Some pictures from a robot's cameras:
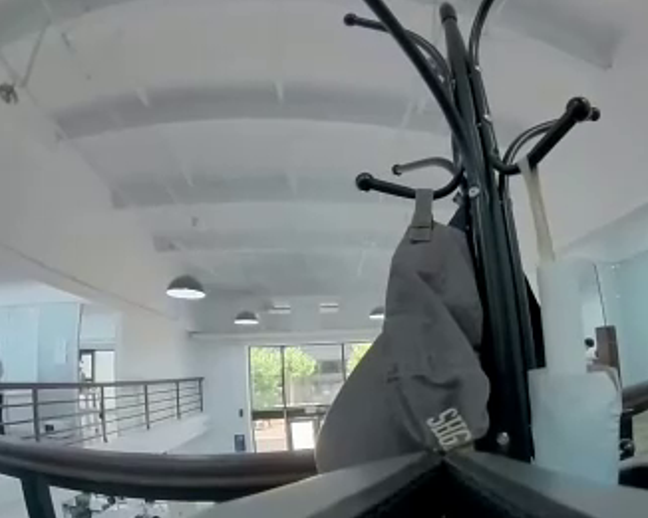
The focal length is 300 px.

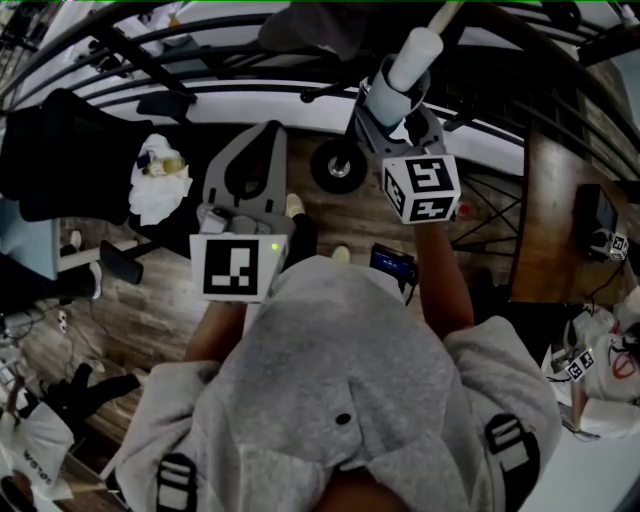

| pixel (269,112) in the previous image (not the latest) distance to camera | 324cm |
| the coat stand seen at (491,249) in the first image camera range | 25cm |
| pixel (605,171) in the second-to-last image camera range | 183cm |
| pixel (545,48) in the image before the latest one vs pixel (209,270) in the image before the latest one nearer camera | pixel (545,48) in the image before the latest one |
